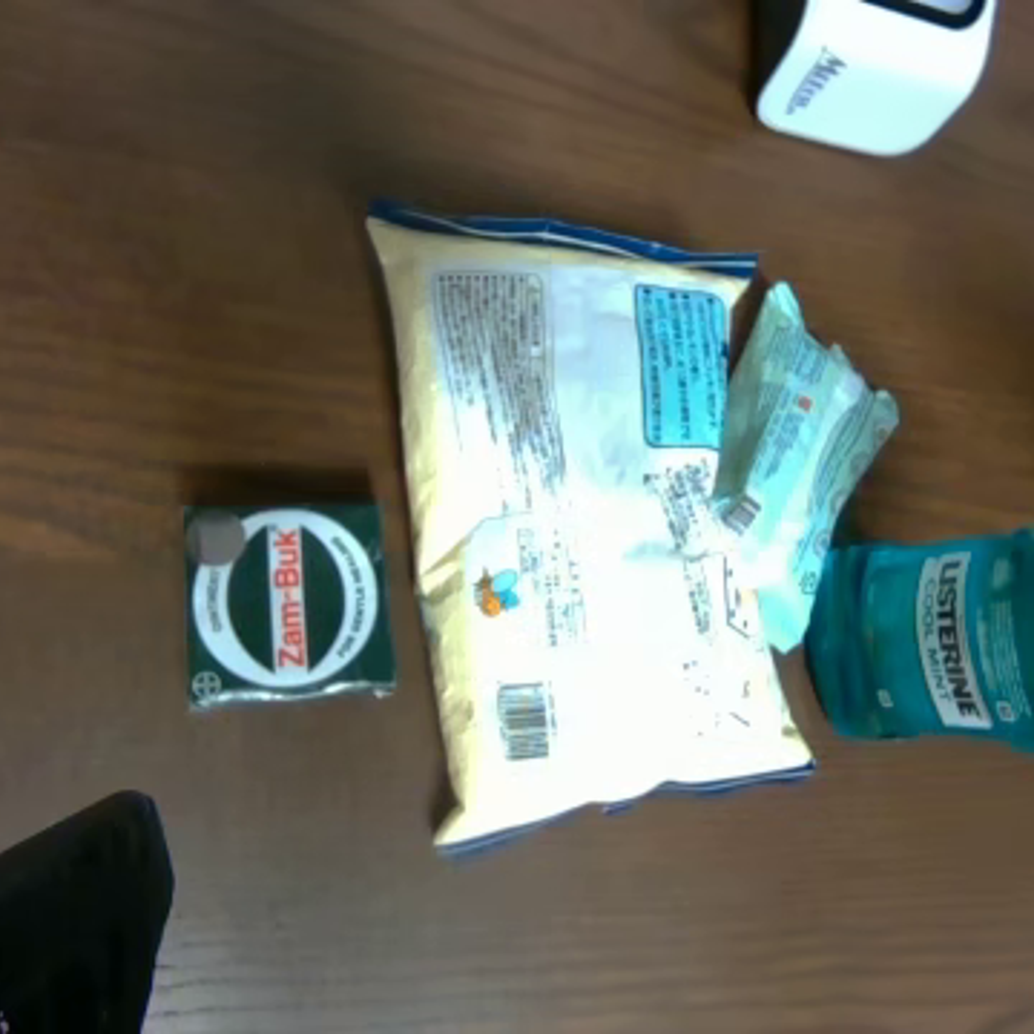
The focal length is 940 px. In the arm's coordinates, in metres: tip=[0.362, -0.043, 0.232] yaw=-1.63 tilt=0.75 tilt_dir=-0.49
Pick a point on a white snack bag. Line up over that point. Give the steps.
White snack bag: at (587, 601)
Going straight down, the gripper lands at: (344, 753)
Offset right in the image ≈ 0.070 m
Offset up in the image ≈ 0.050 m
Image right, in the arm's axes = (cos(yaw), sin(yaw)) = (cos(-1.63), sin(-1.63)) = (-0.059, -0.998)
Image up, in the arm's axes = (-sin(yaw), cos(yaw)) = (0.998, -0.059)
Move = offset right × image right + offset up × image up = 0.070 × (-0.059, -0.998) + 0.050 × (0.998, -0.059) = (0.046, -0.073) m
New position = tip + move = (0.362, -0.043) + (0.046, -0.073) = (0.408, -0.116) m
Length of the move = √(0.046² + (-0.073)²) = 0.086 m
Lined up to begin with (within 0.02 m)? 0.086 ≥ 0.02, so no
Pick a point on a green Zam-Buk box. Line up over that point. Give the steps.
Green Zam-Buk box: at (288, 564)
Going straight down, the gripper lands at: (344, 753)
Offset right in the image ≈ -0.024 m
Offset up in the image ≈ 0.059 m
Image right, in the arm's axes = (cos(yaw), sin(yaw)) = (cos(-1.63), sin(-1.63)) = (-0.059, -0.998)
Image up, in the arm's axes = (-sin(yaw), cos(yaw)) = (0.998, -0.059)
Move = offset right × image right + offset up × image up = -0.024 × (-0.059, -0.998) + 0.059 × (0.998, -0.059) = (0.060, 0.020) m
New position = tip + move = (0.362, -0.043) + (0.060, 0.020) = (0.422, -0.023) m
Length of the move = √(0.060² + 0.020²) = 0.063 m
Lined up to begin with (within 0.02 m)? 0.063 ≥ 0.02, so no
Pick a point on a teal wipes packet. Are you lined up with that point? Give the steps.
Teal wipes packet: at (811, 420)
Going straight down, the gripper lands at: (344, 753)
Offset right in the image ≈ 0.163 m
Offset up in the image ≈ 0.126 m
Image right, in the arm's axes = (cos(yaw), sin(yaw)) = (cos(-1.63), sin(-1.63)) = (-0.059, -0.998)
Image up, in the arm's axes = (-sin(yaw), cos(yaw)) = (0.998, -0.059)
Move = offset right × image right + offset up × image up = 0.163 × (-0.059, -0.998) + 0.126 × (0.998, -0.059) = (0.116, -0.170) m
New position = tip + move = (0.362, -0.043) + (0.116, -0.170) = (0.478, -0.213) m
Length of the move = √(0.116² + (-0.170)²) = 0.206 m
Lined up (within 0.02 m)? 0.206 ≥ 0.02, so no
